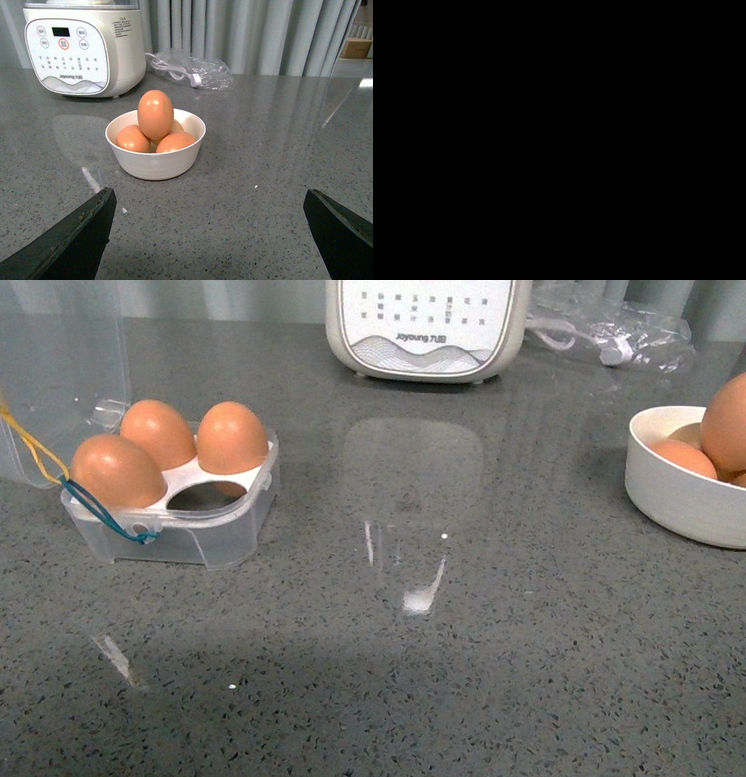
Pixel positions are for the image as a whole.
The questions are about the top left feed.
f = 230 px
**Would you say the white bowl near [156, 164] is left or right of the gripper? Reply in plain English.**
In the photo, the white bowl near [156, 164] is found to the left of the gripper.

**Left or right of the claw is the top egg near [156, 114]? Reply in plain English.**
From the hand's current position, the top egg near [156, 114] is to the left.

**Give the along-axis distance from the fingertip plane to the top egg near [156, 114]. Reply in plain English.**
The approach-axis offset between the TCP and the top egg near [156, 114] is 165 millimetres.

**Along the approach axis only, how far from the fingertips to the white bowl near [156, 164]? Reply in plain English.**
In the pointing direction, the distance still to close between the jaws and the white bowl near [156, 164] is 123 millimetres.

